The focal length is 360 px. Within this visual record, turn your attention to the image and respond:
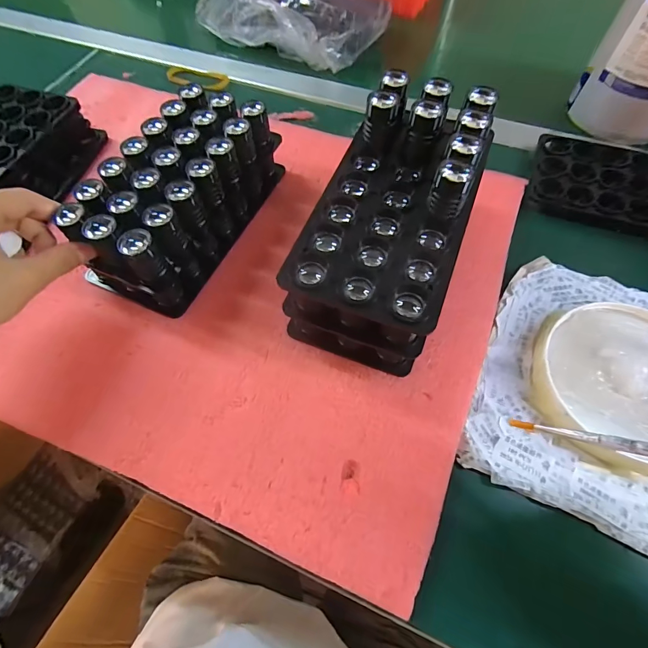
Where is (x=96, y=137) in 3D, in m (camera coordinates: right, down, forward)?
(-0.242, -0.198, 0.387)

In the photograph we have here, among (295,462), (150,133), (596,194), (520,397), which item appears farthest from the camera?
(596,194)

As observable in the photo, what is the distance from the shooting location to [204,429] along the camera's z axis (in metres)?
0.253

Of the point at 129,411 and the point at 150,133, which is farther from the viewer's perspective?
the point at 150,133

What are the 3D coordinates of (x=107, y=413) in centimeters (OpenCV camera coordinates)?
(-15.9, 6.6, 25.9)

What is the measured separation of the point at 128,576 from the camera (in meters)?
0.602

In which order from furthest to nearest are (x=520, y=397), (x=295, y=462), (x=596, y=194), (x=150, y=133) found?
(x=596, y=194) > (x=150, y=133) > (x=520, y=397) > (x=295, y=462)

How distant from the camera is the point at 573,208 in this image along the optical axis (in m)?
0.346

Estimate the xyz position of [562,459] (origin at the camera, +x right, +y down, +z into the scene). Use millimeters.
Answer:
(161, 92, 248)

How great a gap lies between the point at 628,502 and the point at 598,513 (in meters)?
0.022

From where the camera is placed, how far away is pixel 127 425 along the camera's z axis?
255mm

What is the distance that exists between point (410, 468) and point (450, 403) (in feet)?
0.179

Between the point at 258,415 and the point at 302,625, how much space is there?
29.2 centimetres

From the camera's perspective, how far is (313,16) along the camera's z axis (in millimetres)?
452

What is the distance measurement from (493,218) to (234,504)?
0.318 m

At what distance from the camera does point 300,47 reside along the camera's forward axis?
463 mm

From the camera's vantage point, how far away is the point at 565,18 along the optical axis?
49.0 centimetres

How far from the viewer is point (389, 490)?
23.5 cm

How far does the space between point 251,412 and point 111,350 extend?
12.4 cm

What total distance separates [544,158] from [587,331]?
0.637ft

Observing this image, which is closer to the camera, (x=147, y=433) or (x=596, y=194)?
(x=147, y=433)

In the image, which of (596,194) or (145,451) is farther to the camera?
(596,194)

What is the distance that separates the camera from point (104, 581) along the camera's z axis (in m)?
0.579
